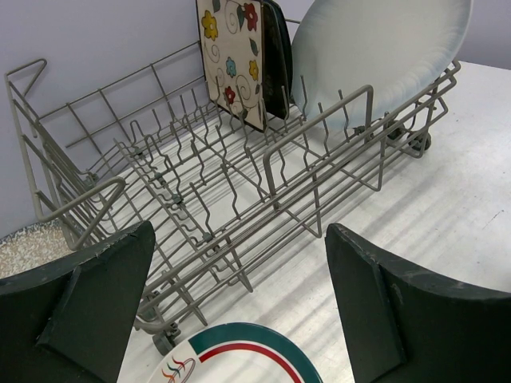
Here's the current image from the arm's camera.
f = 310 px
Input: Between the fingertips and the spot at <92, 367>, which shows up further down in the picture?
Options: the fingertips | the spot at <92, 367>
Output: the spot at <92, 367>
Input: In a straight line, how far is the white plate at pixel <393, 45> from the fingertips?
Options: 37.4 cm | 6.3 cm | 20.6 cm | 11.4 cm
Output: 37.4 cm
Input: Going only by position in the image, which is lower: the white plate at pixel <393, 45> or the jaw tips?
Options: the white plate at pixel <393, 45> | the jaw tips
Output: the jaw tips
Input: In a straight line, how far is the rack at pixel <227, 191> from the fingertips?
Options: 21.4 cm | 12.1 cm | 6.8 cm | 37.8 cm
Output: 37.8 cm
